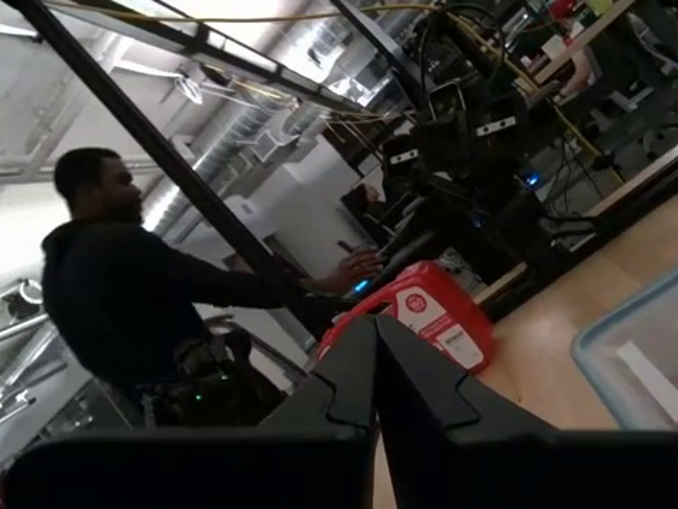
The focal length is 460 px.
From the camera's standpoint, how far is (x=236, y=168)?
5144 millimetres

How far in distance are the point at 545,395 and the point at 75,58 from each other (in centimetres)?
90.4

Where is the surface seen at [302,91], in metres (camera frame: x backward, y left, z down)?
(-4.547, 0.362, -1.619)

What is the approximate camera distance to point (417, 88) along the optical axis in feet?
3.95

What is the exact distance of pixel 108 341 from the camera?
3.434ft

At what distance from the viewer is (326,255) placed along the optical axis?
5180mm

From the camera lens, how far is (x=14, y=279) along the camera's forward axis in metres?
4.21

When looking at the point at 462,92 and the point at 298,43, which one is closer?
the point at 462,92

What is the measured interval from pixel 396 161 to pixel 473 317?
0.25 metres

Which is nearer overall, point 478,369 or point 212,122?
point 478,369

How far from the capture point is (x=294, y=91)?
438.7cm

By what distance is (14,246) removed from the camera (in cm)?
392.0

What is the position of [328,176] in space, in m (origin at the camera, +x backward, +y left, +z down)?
(-5.175, 0.125, -0.882)

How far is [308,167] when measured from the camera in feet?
17.00

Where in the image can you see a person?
(143, 306)

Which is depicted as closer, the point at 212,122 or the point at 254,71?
the point at 254,71

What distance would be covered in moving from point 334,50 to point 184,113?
1809mm

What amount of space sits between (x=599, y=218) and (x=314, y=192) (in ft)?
14.88
